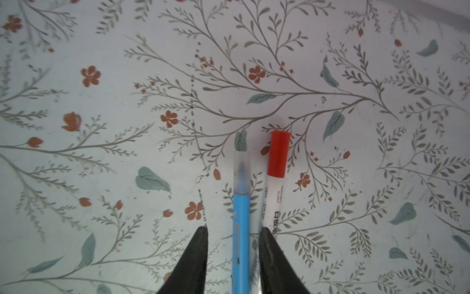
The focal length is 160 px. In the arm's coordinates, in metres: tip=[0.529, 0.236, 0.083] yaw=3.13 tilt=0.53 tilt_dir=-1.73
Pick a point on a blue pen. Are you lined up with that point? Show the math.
Blue pen: pixel (240, 229)
Where the gripper would land: (226, 204)
Error right in the image ≈ 0.011 m
Error up in the image ≈ -0.017 m
Image right, in the arm's axes = (cos(yaw), sin(yaw)) = (cos(3.13), sin(3.13)) = (-1.000, 0.012)
Image up, in the arm's axes = (-sin(yaw), cos(yaw)) = (-0.012, -1.000)
Move = error right * image right + error up * image up = 0.011 * (-1.000, 0.012) + (-0.017) * (-0.012, -1.000) = (-0.011, 0.017) m
Goal = tip + move = (0.529, 0.236) + (-0.011, 0.017) = (0.518, 0.253) m
Distance to move = sqrt((-0.011)^2 + 0.017^2) = 0.02025 m
Lined up (within 0.02 m)? 0.02025 >= 0.02, so no
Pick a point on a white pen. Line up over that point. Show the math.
White pen: pixel (273, 201)
Where the gripper would land: (226, 204)
Error right in the image ≈ 0.040 m
Error up in the image ≈ 0.005 m
Image right, in the arm's axes = (cos(yaw), sin(yaw)) = (cos(3.13), sin(3.13)) = (-1.000, 0.012)
Image up, in the arm's axes = (-sin(yaw), cos(yaw)) = (-0.012, -1.000)
Move = error right * image right + error up * image up = 0.040 * (-1.000, 0.012) + 0.005 * (-0.012, -1.000) = (-0.040, -0.005) m
Goal = tip + move = (0.529, 0.236) + (-0.040, -0.005) = (0.489, 0.231) m
Distance to move = sqrt((-0.040)^2 + (-0.005)^2) = 0.040 m
Lined up already (within 0.02 m)? 0.040 >= 0.02, so no
